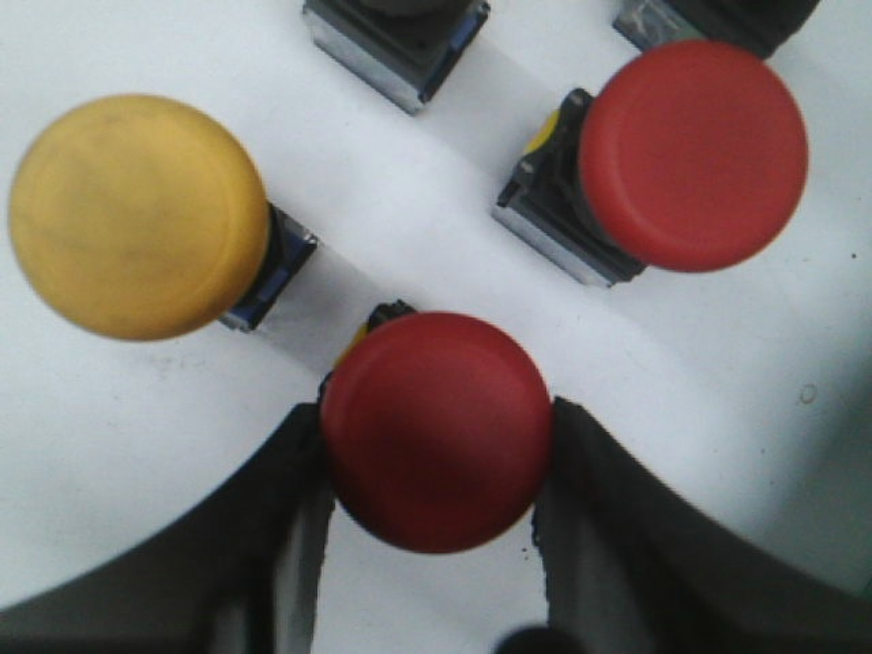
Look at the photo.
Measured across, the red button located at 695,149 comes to 4 cm.
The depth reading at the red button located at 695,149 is 11 cm.
